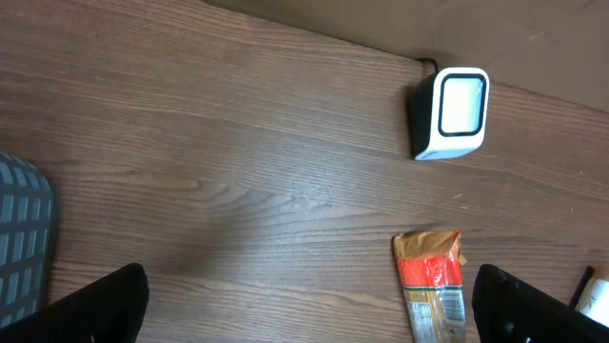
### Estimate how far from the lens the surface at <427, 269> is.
44.2 cm

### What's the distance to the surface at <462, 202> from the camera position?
49.5 cm

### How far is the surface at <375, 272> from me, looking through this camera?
45.1 cm

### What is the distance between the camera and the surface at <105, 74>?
40.9 cm

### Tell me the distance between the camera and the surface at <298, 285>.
42.6 cm

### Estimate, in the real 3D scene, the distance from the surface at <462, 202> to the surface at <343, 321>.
26.5 cm

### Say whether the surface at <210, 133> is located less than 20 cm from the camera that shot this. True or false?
false

